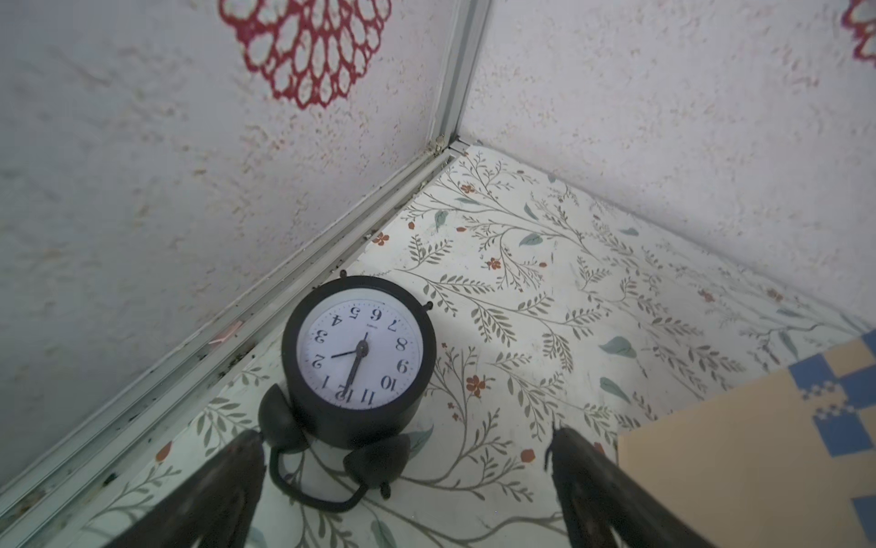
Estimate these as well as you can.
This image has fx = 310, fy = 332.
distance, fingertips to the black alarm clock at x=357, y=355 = 83 mm
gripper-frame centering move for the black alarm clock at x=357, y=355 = left by 29 mm, down by 28 mm
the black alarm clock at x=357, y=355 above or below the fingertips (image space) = above
